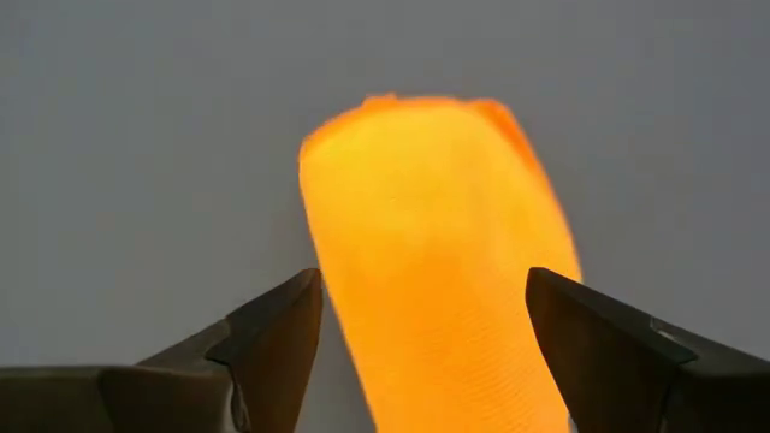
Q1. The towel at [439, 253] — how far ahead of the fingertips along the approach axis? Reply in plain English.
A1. The towel at [439, 253]: 1.1in.

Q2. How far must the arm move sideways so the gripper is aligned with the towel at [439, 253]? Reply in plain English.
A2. Around 0.3in right.

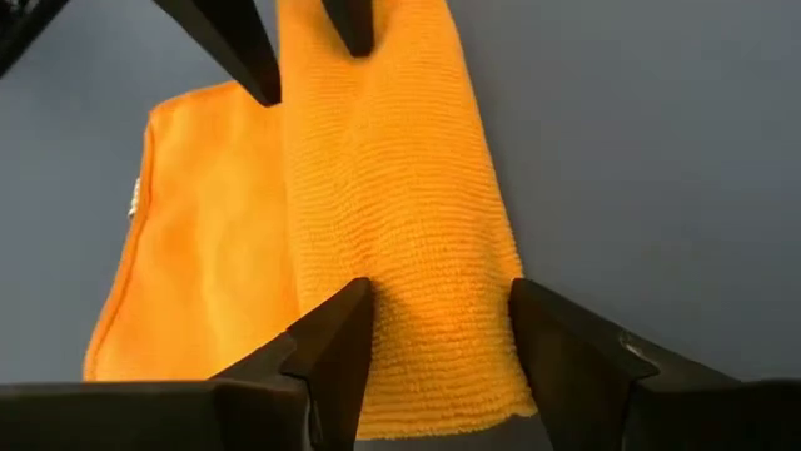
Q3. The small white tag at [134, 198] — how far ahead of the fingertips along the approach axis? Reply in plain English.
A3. The small white tag at [134, 198]: 3.6in.

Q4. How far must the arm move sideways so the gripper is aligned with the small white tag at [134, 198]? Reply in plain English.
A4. Around 5.6in left.

